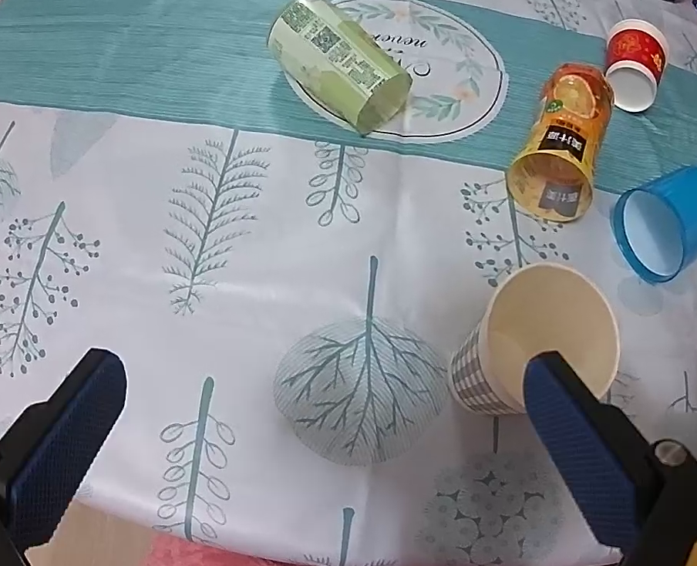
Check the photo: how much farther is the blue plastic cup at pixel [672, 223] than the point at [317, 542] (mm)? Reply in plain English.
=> The difference in camera distance, the blue plastic cup at pixel [672, 223] minus the point at [317, 542], is 45 mm.
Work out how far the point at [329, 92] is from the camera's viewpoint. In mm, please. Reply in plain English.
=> From the viewpoint of this photo, the point at [329, 92] is 328 mm away.
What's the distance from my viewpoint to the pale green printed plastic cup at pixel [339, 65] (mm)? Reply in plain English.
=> The distance between the lens and the pale green printed plastic cup at pixel [339, 65] is 314 mm.
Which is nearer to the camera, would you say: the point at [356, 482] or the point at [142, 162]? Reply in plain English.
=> Looking at the point at [356, 482] and the point at [142, 162], what sits nearer the lens is the point at [356, 482].
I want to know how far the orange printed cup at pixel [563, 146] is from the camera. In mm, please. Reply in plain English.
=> The scene depth at the orange printed cup at pixel [563, 146] is 293 mm.
